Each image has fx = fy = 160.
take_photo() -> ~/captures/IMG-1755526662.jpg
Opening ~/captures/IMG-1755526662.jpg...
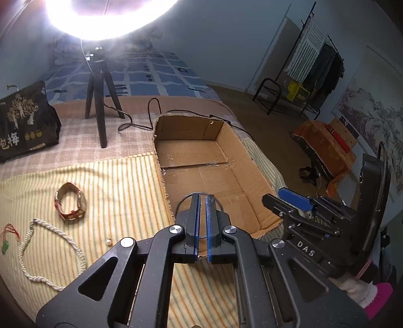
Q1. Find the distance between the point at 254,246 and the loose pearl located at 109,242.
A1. 204 millimetres.

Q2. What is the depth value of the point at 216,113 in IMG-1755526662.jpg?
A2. 519 millimetres.

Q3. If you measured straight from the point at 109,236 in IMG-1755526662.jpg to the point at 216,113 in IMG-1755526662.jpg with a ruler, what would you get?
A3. 472 millimetres.

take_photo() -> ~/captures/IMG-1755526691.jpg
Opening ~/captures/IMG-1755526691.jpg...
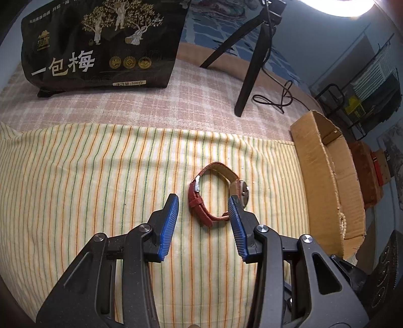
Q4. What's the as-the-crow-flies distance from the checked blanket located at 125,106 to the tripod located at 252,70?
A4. 185 millimetres.

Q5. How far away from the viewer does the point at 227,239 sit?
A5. 144 millimetres.

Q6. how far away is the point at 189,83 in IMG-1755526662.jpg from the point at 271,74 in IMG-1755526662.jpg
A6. 1782 millimetres.

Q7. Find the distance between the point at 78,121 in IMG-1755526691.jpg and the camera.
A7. 139 millimetres.

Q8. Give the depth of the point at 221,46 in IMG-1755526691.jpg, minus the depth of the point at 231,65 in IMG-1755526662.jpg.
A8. -1405 millimetres.

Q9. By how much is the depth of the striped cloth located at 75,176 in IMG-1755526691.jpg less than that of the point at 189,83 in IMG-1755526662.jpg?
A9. 586 millimetres.

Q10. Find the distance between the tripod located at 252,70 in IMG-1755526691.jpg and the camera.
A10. 197 millimetres.

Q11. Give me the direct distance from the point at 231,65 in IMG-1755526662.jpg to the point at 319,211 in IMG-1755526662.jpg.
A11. 1909 millimetres.

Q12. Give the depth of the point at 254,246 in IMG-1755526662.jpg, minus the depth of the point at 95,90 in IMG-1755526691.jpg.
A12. -103 millimetres.

